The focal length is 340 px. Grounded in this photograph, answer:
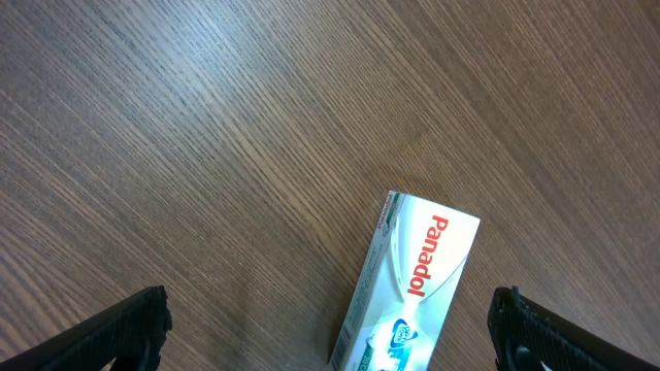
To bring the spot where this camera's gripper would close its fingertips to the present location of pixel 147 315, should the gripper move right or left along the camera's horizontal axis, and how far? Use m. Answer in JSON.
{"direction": "left", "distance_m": 0.046}

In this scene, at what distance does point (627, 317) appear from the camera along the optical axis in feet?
0.828

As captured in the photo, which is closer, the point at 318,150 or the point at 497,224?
the point at 318,150

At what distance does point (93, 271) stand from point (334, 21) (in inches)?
7.72

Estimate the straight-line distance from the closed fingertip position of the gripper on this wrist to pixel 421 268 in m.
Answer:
0.110

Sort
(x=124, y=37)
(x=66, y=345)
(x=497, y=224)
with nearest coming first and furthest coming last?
1. (x=66, y=345)
2. (x=124, y=37)
3. (x=497, y=224)

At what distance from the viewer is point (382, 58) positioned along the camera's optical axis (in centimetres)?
20.2

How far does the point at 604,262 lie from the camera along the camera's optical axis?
244 millimetres

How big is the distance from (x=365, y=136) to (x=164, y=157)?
11.6 centimetres

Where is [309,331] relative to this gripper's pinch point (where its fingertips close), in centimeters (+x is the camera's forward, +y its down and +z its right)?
(11.2, 5.6, -1.2)

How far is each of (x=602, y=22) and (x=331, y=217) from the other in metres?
0.230

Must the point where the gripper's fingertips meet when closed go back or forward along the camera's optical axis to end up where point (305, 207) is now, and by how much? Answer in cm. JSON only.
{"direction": "forward", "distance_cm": 10.5}

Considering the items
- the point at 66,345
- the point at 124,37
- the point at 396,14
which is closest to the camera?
the point at 66,345

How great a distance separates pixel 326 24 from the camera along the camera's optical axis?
195mm

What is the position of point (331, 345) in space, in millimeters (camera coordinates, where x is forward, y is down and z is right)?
(210, 101, 0)

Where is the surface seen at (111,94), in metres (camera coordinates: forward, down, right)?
(0.177, -0.049, -0.117)

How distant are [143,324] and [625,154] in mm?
310

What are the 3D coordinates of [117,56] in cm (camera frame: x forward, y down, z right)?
(17.6, -6.9, -11.4)

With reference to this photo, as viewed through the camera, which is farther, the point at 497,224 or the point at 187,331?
the point at 497,224

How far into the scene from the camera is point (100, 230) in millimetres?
181

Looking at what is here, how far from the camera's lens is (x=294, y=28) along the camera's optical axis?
0.629 feet

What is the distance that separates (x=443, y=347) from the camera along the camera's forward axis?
8.87 inches

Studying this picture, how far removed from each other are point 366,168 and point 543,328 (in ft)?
0.469

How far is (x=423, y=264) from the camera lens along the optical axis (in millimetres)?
191

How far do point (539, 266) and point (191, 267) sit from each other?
9.13 inches

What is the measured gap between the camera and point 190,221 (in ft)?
0.621
